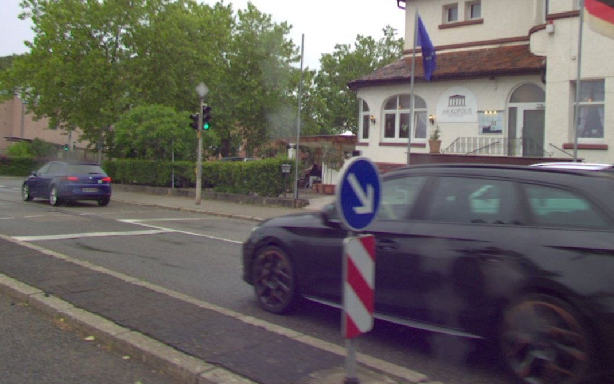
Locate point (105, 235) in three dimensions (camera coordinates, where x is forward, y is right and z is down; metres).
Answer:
(11.72, -3.98, 0.82)

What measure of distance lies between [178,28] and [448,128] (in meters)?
17.4

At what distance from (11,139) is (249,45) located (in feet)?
178

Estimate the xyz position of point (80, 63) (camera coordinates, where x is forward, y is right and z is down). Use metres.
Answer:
(31.65, -12.44, -6.91)

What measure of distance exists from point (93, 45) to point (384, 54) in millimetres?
32255

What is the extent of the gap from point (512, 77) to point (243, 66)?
23579 mm

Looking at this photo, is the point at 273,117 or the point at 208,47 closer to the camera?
the point at 208,47

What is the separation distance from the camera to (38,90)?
29.7 meters

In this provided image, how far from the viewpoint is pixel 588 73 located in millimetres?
15699

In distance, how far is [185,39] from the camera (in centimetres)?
2985

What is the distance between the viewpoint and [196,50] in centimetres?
3042

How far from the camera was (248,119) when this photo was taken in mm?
34491

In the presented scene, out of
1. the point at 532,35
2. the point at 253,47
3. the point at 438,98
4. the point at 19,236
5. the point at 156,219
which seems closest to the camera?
the point at 19,236

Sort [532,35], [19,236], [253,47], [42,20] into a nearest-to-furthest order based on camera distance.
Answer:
[19,236]
[532,35]
[42,20]
[253,47]

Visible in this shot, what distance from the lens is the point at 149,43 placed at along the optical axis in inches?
1211

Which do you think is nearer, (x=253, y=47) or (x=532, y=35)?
(x=532, y=35)

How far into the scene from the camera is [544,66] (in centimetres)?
1659

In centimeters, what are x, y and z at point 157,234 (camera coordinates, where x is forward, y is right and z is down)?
(1220, -310, 83)

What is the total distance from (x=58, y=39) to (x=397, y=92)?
17140 mm

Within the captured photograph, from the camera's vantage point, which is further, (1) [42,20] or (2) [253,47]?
(2) [253,47]

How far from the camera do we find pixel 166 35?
2901cm

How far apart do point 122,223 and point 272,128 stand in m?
21.5

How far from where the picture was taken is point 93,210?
18232 mm
